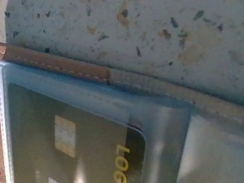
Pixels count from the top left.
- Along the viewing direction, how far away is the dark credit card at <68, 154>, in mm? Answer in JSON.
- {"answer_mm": 94}
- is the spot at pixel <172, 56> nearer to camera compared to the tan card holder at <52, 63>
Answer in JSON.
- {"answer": true}
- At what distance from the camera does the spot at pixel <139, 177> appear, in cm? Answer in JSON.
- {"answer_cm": 8.0}
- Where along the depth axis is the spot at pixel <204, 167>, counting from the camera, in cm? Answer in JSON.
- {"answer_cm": 7.4}
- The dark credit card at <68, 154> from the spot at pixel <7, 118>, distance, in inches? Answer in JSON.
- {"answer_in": 1.2}
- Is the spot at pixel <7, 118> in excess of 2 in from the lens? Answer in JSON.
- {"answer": true}
